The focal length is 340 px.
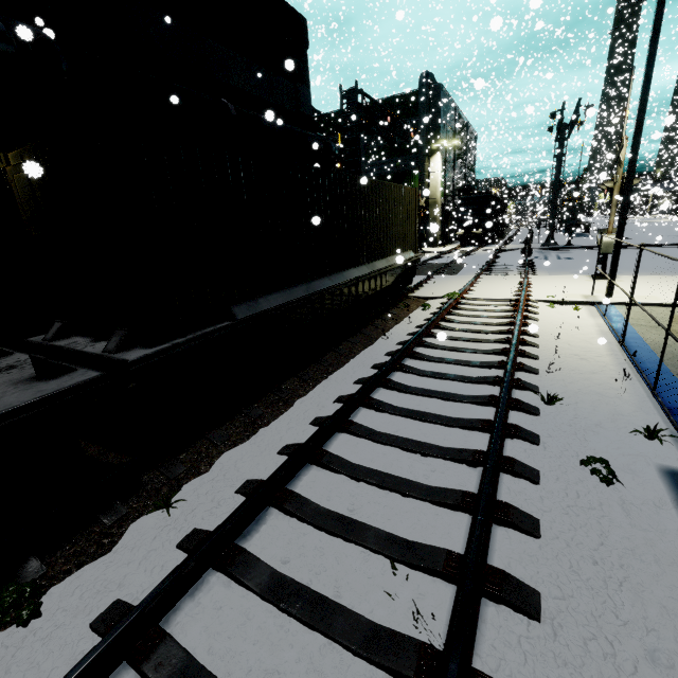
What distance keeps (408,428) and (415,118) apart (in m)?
37.6

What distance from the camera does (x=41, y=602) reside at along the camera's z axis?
9.39ft

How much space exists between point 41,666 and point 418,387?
532 centimetres

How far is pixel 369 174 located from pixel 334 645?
40.8 metres

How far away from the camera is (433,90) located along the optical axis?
105ft

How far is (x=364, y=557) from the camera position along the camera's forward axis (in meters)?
3.05

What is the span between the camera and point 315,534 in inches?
130

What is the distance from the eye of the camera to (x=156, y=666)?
2.28 metres

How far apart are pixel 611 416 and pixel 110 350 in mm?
7056

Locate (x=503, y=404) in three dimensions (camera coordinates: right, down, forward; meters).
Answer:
(2.33, 0.92, 4.80)

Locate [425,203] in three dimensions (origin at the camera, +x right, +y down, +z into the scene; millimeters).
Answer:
(8787, -13746, 34500)

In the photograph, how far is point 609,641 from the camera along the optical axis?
2385mm

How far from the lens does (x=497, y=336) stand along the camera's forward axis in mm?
8383

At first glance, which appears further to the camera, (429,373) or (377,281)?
(377,281)

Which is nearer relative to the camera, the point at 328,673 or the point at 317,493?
the point at 328,673

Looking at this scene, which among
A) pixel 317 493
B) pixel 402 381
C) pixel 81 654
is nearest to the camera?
pixel 81 654

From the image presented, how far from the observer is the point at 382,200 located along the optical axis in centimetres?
1091

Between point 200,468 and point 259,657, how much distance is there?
8.35 feet

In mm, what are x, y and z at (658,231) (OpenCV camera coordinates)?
(36893, -12420, 39156)

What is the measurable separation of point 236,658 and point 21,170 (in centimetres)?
632

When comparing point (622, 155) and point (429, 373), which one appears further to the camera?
point (622, 155)

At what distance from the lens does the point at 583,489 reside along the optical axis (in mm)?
3662

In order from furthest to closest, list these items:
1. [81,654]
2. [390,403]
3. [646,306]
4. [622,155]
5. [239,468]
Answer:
[622,155] → [646,306] → [390,403] → [239,468] → [81,654]
